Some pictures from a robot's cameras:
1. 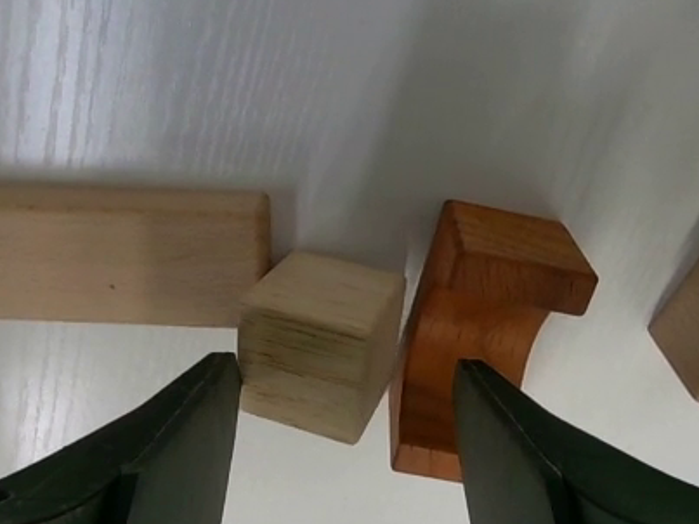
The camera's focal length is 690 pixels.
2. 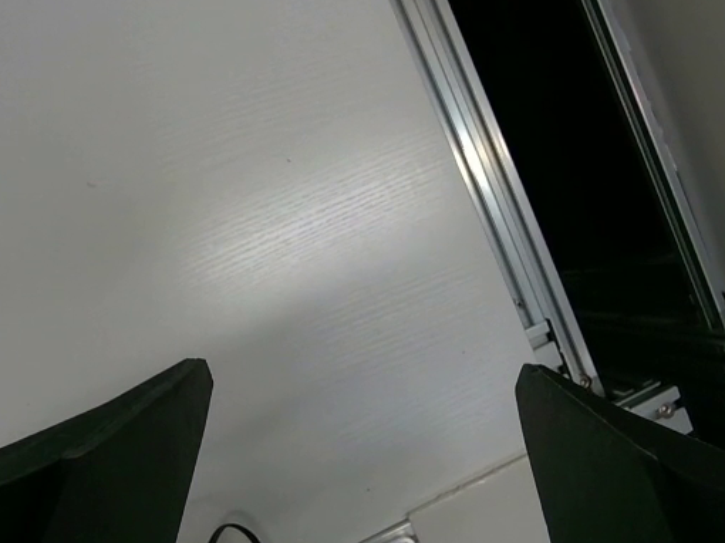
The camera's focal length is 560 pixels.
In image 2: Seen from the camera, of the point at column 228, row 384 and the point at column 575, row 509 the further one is the point at column 228, row 384.
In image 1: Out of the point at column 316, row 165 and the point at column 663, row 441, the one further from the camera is the point at column 663, row 441.
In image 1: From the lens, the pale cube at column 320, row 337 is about 0.14 m away.
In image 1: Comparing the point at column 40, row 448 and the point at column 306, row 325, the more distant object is the point at column 40, row 448.
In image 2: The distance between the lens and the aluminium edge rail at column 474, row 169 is 0.43 m.
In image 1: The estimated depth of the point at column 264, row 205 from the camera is 0.16 m.
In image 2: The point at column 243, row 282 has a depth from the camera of 0.40 m.
